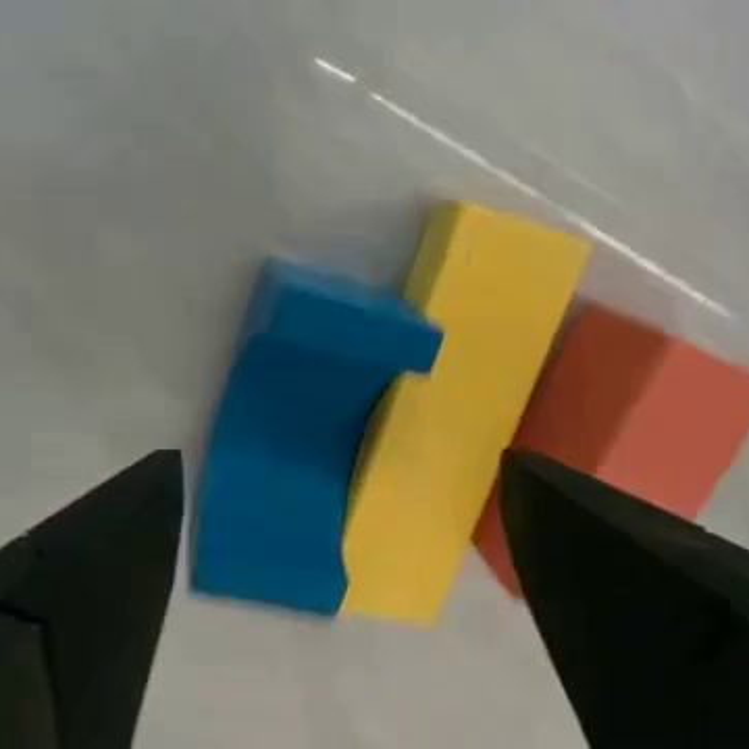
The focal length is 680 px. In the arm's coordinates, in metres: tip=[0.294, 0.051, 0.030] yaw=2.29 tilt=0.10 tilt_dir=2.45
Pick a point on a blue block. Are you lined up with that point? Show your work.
Blue block: pixel (336, 333)
Going straight down, the gripper lands at: (335, 424)
Offset right in the picture ≈ -0.001 m
Offset up in the picture ≈ 0.019 m
Picture right, in the arm's axes = (cos(yaw), sin(yaw)) = (cos(2.29), sin(2.29)) = (-0.659, 0.752)
Picture up, in the arm's axes = (-sin(yaw), cos(yaw)) = (-0.752, -0.659)
Move = offset right · picture right + offset up · picture up = -0.001 · (-0.659, 0.752) + 0.019 · (-0.752, -0.659) = (-0.014, -0.013) m
New position = tip + move = (0.294, 0.051) + (-0.014, -0.013) = (0.280, 0.038) m
Length of the move = √((-0.014)² + (-0.013)²) = 0.019 m
Lined up (within 0.02 m)? 0.019 < 0.02, so yes
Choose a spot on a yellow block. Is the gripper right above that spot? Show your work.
Yellow block: pixel (494, 277)
Going straight down, the gripper lands at: (335, 424)
Offset right in the picture ≈ 0.029 m
Offset up in the picture ≈ 0.029 m
Picture right, in the arm's axes = (cos(yaw), sin(yaw)) = (cos(2.29), sin(2.29)) = (-0.659, 0.752)
Picture up, in the arm's axes = (-sin(yaw), cos(yaw)) = (-0.752, -0.659)
Move = offset right · picture right + offset up · picture up = 0.029 · (-0.659, 0.752) + 0.029 · (-0.752, -0.659) = (-0.041, 0.003) m
New position = tip + move = (0.294, 0.051) + (-0.041, 0.003) = (0.253, 0.054) m
Length of the move = √((-0.041)² + 0.003²) = 0.041 m
Lined up (within 0.02 m)? 0.041 ≥ 0.02, so no
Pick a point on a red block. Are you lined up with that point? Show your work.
Red block: pixel (646, 408)
Going straight down, the gripper lands at: (335, 424)
Offset right in the picture ≈ 0.057 m
Offset up in the picture ≈ 0.006 m
Picture right, in the arm's axes = (cos(yaw), sin(yaw)) = (cos(2.29), sin(2.29)) = (-0.659, 0.752)
Picture up, in the arm's axes = (-sin(yaw), cos(yaw)) = (-0.752, -0.659)
Move = offset right · picture right + offset up · picture up = 0.057 · (-0.659, 0.752) + 0.006 · (-0.752, -0.659) = (-0.042, 0.039) m
New position = tip + move = (0.294, 0.051) + (-0.042, 0.039) = (0.252, 0.090) m
Length of the move = √((-0.042)² + 0.039²) = 0.057 m
Lined up (within 0.02 m)? 0.057 ≥ 0.02, so no
